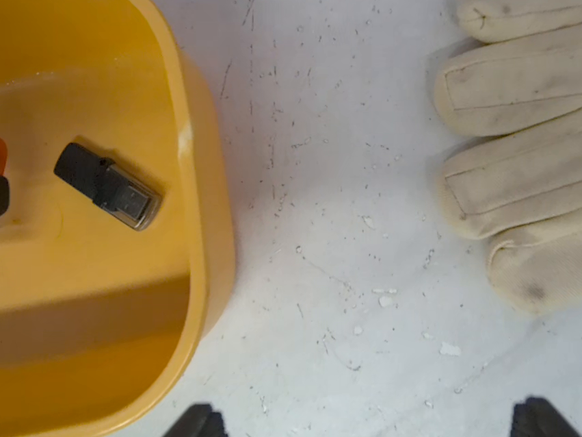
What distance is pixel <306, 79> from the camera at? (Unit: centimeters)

23.0 centimeters.

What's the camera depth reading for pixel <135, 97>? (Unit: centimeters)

25.0 centimeters.

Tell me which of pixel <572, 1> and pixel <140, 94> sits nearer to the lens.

Pixel <572, 1>.

